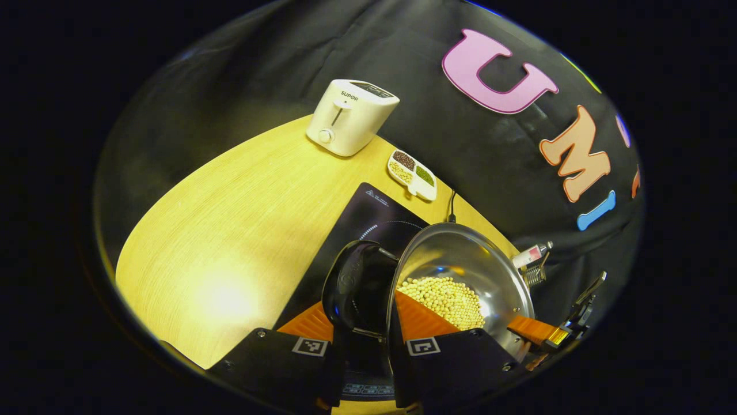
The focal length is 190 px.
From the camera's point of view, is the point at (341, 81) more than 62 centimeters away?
no
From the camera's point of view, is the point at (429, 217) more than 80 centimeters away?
no
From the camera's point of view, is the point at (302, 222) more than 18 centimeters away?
yes
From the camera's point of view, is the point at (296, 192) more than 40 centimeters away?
no
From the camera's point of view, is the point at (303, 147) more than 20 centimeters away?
yes
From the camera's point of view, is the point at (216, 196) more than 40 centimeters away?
no
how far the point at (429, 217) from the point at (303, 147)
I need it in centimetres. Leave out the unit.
31.4
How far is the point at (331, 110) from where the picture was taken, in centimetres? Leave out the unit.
27.9
